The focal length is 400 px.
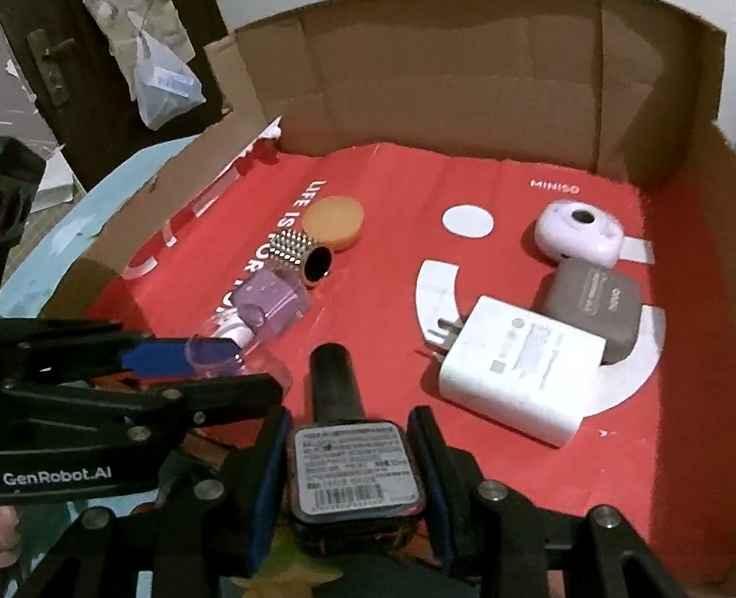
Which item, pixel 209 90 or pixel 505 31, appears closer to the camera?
pixel 505 31

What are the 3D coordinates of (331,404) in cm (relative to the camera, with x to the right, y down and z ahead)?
(-1.1, 3.2, 11.6)

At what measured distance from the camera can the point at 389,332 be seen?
19.0 cm

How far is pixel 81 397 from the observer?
9.4cm

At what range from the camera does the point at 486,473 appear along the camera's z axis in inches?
5.39

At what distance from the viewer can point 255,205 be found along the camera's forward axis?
0.298 meters

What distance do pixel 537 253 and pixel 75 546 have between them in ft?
0.766

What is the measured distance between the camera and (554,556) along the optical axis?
6.3 cm

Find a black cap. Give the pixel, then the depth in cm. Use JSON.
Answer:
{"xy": [334, 386], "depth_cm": 12.3}

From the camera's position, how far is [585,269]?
17.0cm

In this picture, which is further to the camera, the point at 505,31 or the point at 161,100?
the point at 161,100

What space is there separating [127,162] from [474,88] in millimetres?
543

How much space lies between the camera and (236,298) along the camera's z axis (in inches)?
7.96

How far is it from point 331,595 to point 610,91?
31.0 cm

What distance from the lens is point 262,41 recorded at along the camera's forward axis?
10.44 inches

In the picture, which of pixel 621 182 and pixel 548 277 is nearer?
pixel 548 277

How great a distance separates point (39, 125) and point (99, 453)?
3.590ft

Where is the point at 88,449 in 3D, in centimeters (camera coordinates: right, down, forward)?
(-7.0, 3.7, 7.5)
